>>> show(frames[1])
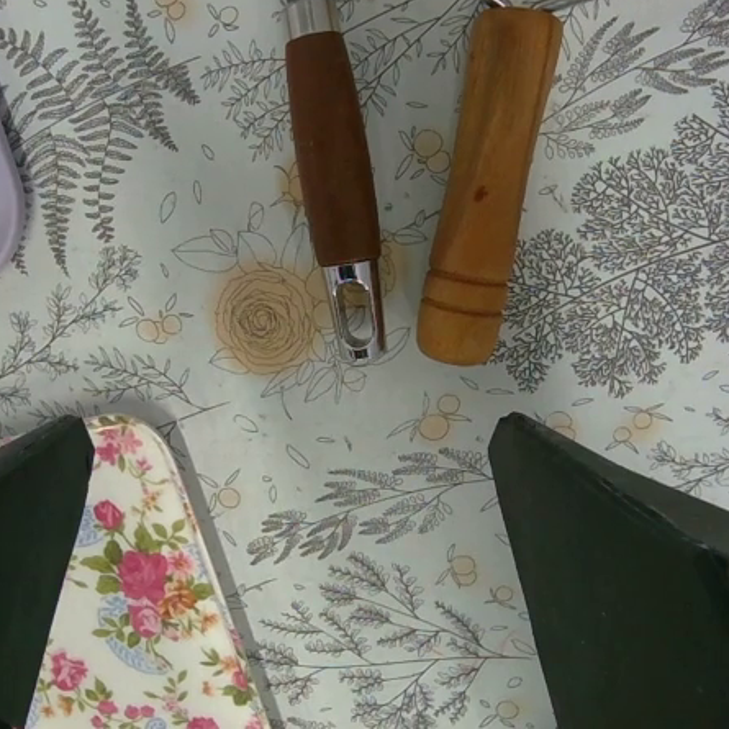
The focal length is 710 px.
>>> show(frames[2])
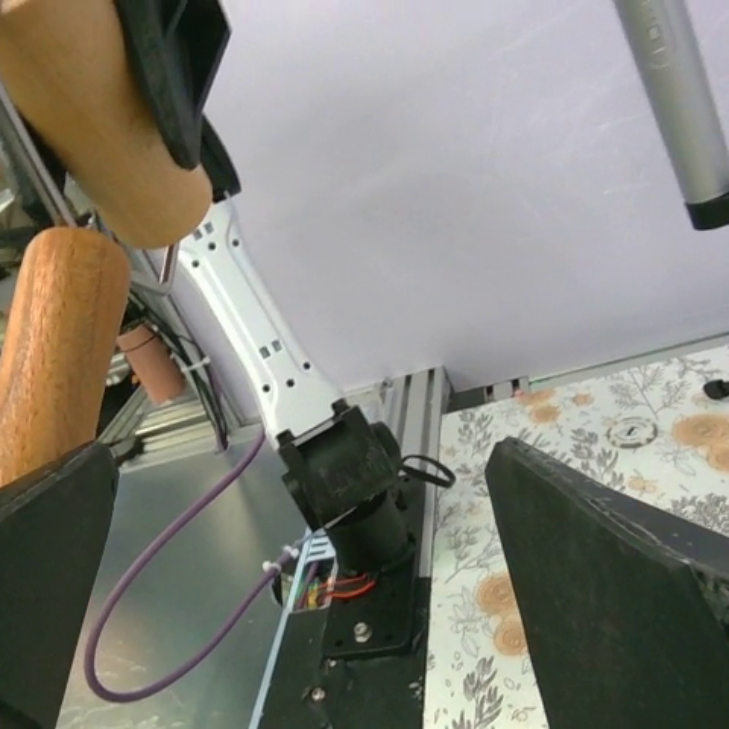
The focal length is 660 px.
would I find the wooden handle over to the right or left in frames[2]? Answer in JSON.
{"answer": "left"}
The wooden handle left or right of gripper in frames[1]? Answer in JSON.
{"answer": "right"}
